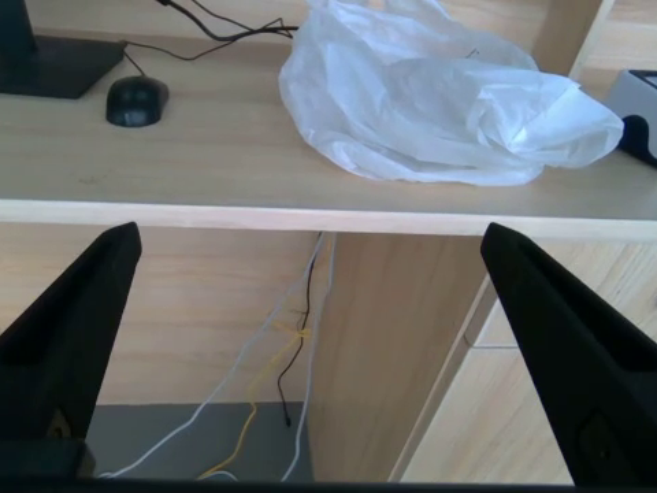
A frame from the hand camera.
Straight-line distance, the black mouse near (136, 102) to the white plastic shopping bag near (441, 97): 275 millimetres.
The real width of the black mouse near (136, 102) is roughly 53 millimetres.
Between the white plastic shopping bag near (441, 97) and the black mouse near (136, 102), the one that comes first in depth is the white plastic shopping bag.
